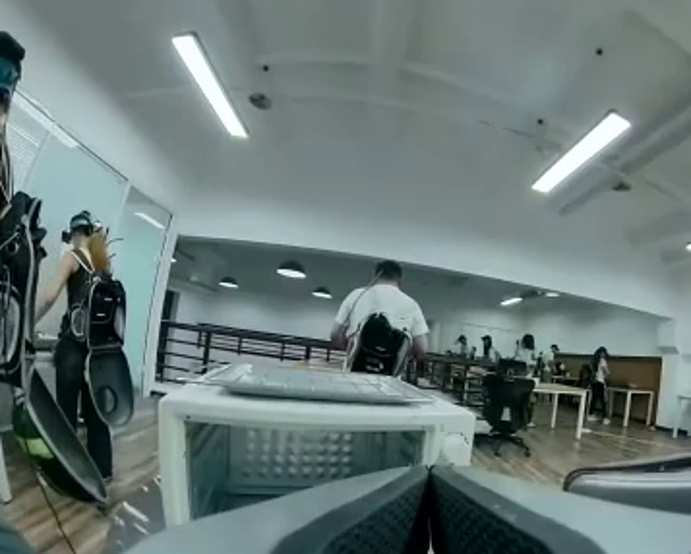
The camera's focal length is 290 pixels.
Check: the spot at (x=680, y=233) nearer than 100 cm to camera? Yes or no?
no
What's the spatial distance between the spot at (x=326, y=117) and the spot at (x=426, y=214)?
About 174 cm apart.
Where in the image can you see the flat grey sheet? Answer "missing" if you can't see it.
(x=308, y=386)
